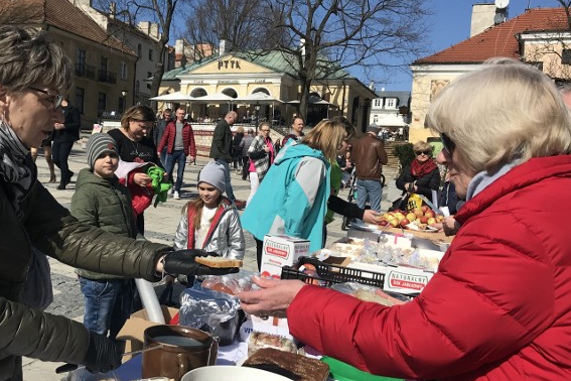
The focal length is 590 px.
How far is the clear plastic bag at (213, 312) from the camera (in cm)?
256.1
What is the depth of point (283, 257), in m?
3.480
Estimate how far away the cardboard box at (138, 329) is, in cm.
281.4
